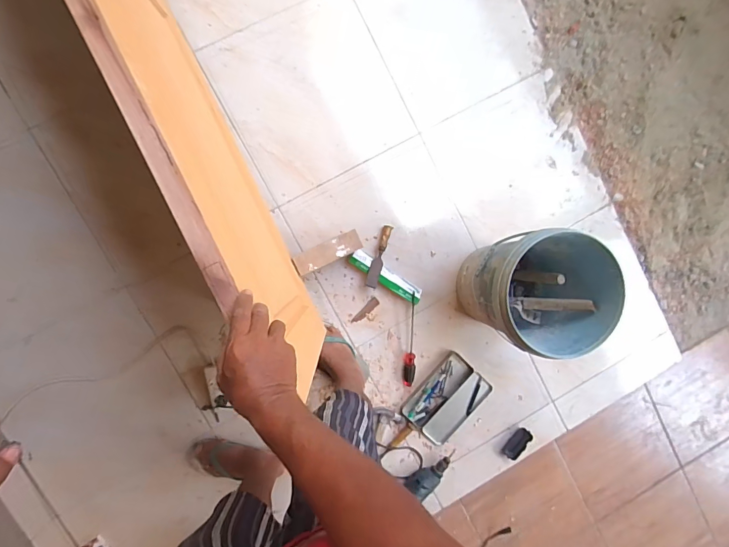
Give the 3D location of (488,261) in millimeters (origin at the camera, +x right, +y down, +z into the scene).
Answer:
(338, -33, 1085)

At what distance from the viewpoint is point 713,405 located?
1542 mm

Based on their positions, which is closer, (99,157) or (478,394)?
(99,157)

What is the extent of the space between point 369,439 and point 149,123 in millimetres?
694

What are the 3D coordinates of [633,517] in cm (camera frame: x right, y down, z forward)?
(101.1, 91.8, 149.1)

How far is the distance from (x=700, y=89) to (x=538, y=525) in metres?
1.672

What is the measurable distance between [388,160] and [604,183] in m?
0.769

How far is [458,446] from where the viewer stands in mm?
1304

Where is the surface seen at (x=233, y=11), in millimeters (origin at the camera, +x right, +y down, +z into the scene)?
(-384, -765, 1156)

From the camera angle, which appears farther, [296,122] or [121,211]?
[296,122]

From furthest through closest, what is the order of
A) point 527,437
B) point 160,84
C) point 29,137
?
1. point 527,437
2. point 29,137
3. point 160,84

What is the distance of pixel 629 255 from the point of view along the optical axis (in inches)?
54.28

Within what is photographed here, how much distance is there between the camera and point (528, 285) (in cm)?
124.6

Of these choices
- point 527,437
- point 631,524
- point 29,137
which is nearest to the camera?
point 29,137

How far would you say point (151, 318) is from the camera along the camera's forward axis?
1142mm

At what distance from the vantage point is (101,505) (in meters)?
1.195

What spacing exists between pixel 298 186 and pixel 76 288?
72.4cm

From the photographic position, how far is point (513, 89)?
1316 mm

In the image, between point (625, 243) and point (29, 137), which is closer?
point (29, 137)

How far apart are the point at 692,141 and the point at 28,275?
2.187m

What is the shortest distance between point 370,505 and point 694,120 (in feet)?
5.737

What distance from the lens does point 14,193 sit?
1076 mm

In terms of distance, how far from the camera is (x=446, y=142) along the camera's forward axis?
1292mm
